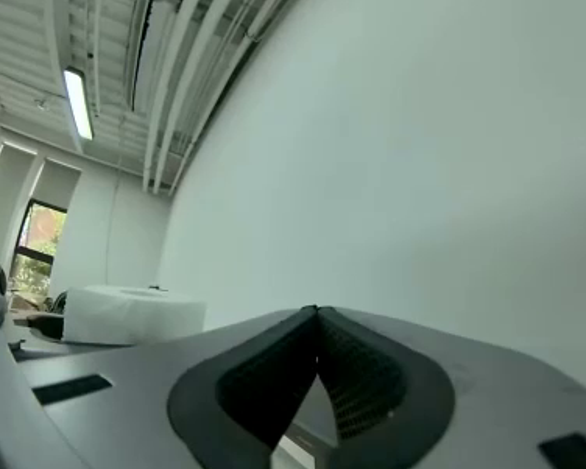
What depth would a depth sensor at the camera report for point [298, 31]?

2.3 ft.

If I'm looking through this camera, how far away is point [164, 276]?

8.1 ft.

depth of point [229, 80]

5.7 ft.

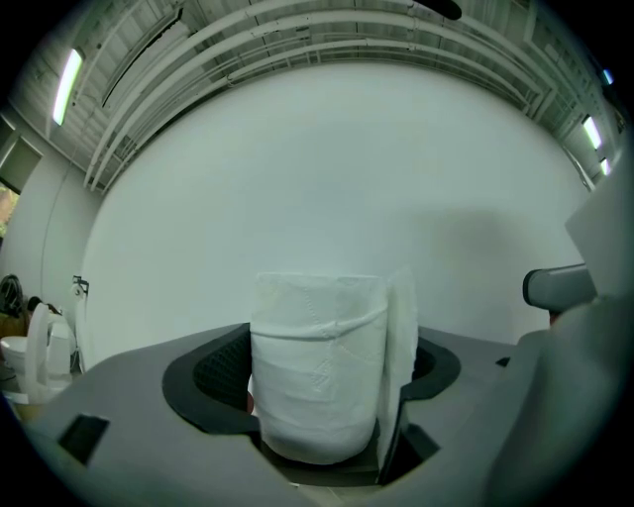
What depth would a depth sensor at the camera report for point [193, 158]?

1.1 ft.

If I'm looking through this camera, how far away is point [267, 122]?

1.0 ft.

depth of point [437, 149]

0.7 ft.

